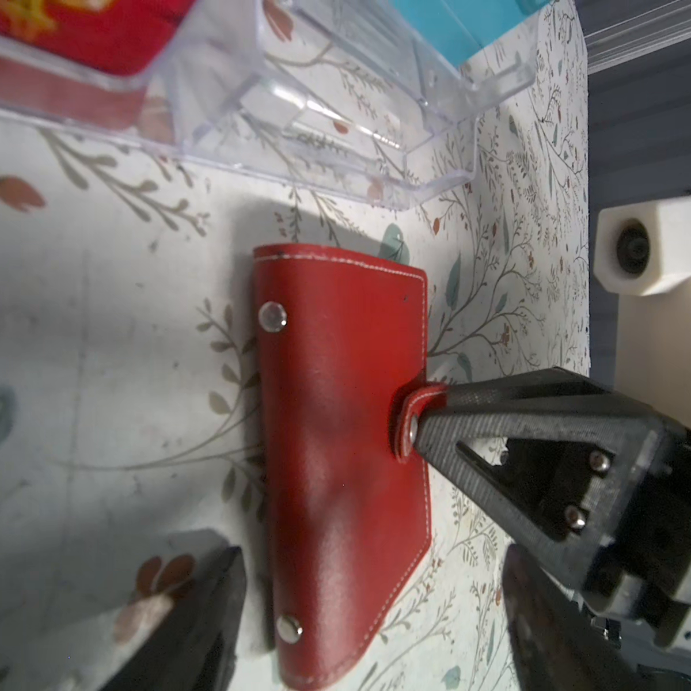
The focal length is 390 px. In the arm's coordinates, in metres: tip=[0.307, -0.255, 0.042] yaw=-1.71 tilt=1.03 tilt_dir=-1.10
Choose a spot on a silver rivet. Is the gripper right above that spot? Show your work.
Silver rivet: at (273, 312)
Spot straight below the gripper: (328, 556)
Error right in the image ≈ -0.016 m
Error up in the image ≈ 0.058 m
Image right, in the arm's axes = (cos(yaw), sin(yaw)) = (cos(-1.71), sin(-1.71)) = (-0.139, -0.990)
Image up, in the arm's axes = (-sin(yaw), cos(yaw)) = (0.990, -0.139)
Move = error right * image right + error up * image up = -0.016 * (-0.139, -0.990) + 0.058 * (0.990, -0.139) = (0.060, 0.008) m
New position = tip + move = (0.307, -0.255) + (0.060, 0.008) = (0.367, -0.247) m
Distance to move = sqrt(0.060^2 + 0.008^2) = 0.061 m
Lined up (within 0.02 m)? 0.061 >= 0.02, so no
